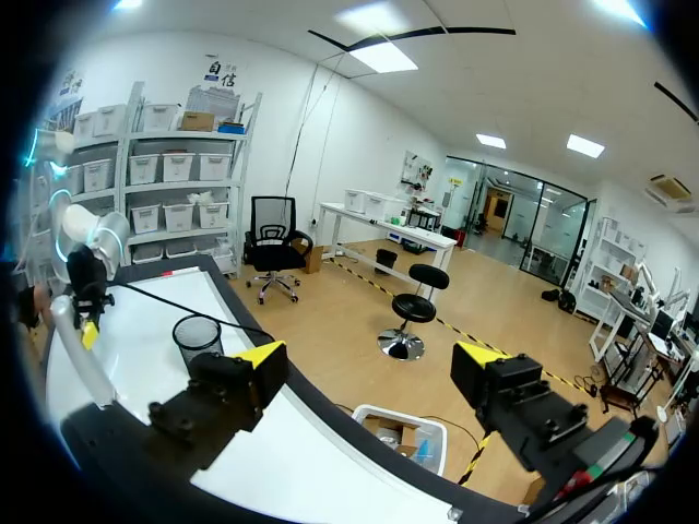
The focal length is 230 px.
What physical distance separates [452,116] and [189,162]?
4086mm

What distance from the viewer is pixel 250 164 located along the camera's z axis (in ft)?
6.901

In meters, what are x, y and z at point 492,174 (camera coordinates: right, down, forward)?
(3.296, -2.298, 5.041)

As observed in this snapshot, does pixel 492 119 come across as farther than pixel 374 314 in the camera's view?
Yes

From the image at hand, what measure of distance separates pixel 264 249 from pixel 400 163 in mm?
3322

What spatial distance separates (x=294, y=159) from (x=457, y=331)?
261.1 centimetres

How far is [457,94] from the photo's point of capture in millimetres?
2505

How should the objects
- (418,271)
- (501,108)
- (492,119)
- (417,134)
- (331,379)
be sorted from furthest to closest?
(417,134), (492,119), (501,108), (418,271), (331,379)

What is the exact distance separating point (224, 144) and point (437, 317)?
2.811 m

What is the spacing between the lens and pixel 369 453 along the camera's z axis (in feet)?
0.813

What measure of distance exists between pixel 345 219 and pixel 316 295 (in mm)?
1711

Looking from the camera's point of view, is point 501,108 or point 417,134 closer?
point 501,108

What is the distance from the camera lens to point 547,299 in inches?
124.44

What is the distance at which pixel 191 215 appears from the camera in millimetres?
1504

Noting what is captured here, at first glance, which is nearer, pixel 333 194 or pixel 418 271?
pixel 418 271

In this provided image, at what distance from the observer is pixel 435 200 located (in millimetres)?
5747

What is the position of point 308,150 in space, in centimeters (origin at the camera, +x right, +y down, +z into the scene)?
(-71.8, -141.3, 259.6)

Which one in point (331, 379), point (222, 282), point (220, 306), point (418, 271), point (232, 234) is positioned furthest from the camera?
point (232, 234)

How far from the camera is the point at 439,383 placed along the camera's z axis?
1.343m

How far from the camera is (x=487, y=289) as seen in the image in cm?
311.1

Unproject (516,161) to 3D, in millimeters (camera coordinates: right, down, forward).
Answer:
(3853, -2593, 4555)

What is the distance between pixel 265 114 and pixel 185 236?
1550mm

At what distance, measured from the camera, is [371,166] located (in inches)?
139.93
